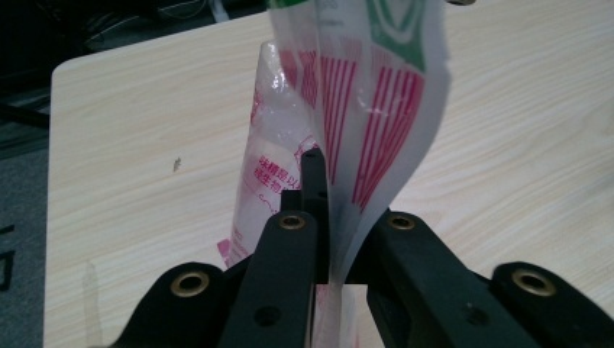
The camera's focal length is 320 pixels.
Q1. How far back from the lens is the surface at (288, 305)?
A1. 0.052 m.

Q2. Is the surface at (439, 226) at a shallower depth than the surface at (118, 329)? Reply YES or NO.
A2. NO.

Q3. whats closer to the camera the surface at (39, 47) or the surface at (142, 147)
A3. The surface at (142, 147).

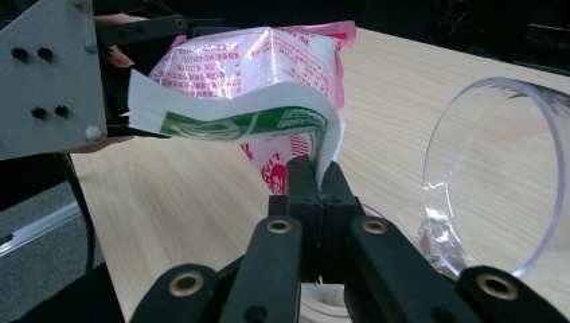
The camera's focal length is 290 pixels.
Q4. How far back from the lens is the surface at (36, 205)?
A4. 1.259 m.

Q5. Is the surface at (254, 187) at a shallower depth than the surface at (495, 34)? Reply YES or NO.
A5. YES.

Q6. whats closer to the camera the surface at (362, 86) or the lid located at (494, 175)
A6. The lid located at (494, 175).

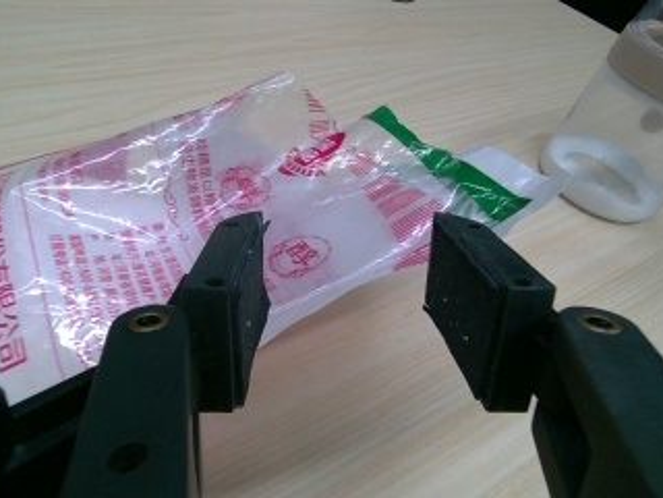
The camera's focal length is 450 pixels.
Q7. How far back from the lens is the surface at (139, 206)?
A7. 0.150 m.

Q8. Is the surface at (164, 185) at a shallower depth than the surface at (572, 50)? Reply YES or NO.
A8. YES.

Q9. whats closer to the camera the surface at (597, 196) or the surface at (129, 212)
A9. The surface at (129, 212).

